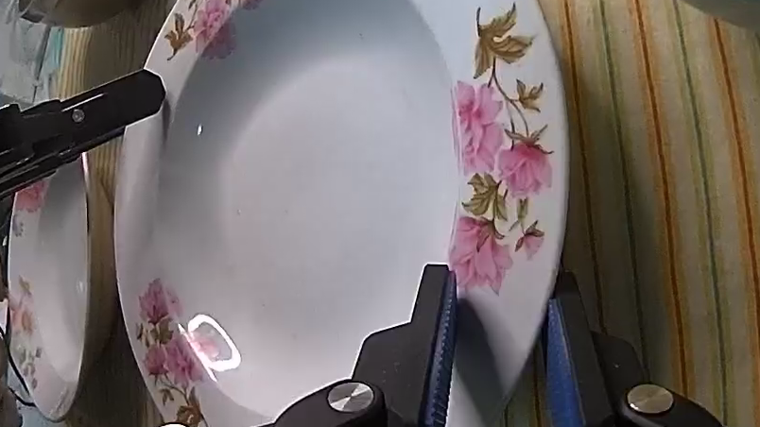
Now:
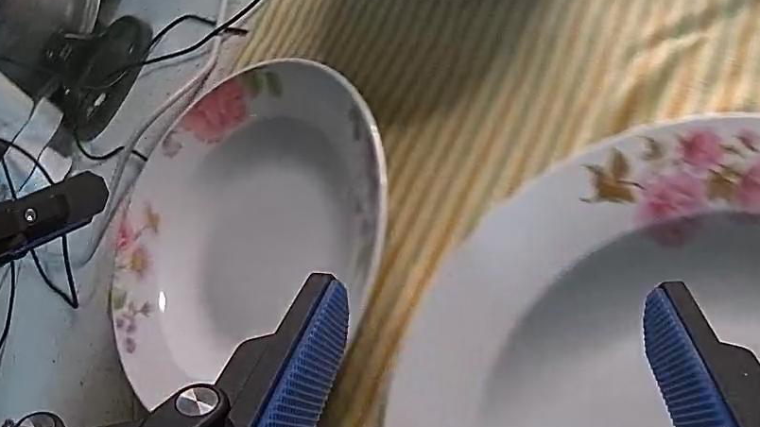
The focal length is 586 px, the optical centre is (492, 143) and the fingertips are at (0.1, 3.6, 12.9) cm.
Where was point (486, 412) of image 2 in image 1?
[156, 232]
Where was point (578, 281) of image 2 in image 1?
[183, 112]
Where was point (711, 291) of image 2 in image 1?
[265, 69]
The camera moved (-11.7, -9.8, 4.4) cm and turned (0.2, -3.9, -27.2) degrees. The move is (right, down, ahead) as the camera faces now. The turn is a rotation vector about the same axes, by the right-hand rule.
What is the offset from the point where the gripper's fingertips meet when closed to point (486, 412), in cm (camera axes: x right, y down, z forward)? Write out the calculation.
Match in image 1: (156, 232)
Lens distortion: too large to triangulate
Depth by eye ≈ 16.0 cm
Right of the camera ≈ -0.2 cm
Down from the camera ≈ 7.9 cm
From the fingertips = (right, down, depth) - fingertips = (-0.2, 7.9, 16.0) - (0.1, 3.6, 12.9) = (-0.3, 4.3, 3.1) cm
Between the fingers? no
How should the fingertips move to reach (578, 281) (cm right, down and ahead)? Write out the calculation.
Match in image 1: (183, 112)
Lens distortion: too large to triangulate
Depth by eye ≈ 17.3 cm
Right of the camera = (x - centre x) * depth / focal length = (578 - 492) * 17.3 / 586 = 2.5 cm
Down from the camera = (y - centre y) * depth / focal length = (281 - 143) * 17.3 / 586 = 4.1 cm
From the fingertips = (right, down, depth) - fingertips = (2.5, 4.1, 17.3) - (0.1, 3.6, 12.9) = (2.4, 0.5, 4.4) cm
Between the fingers? no
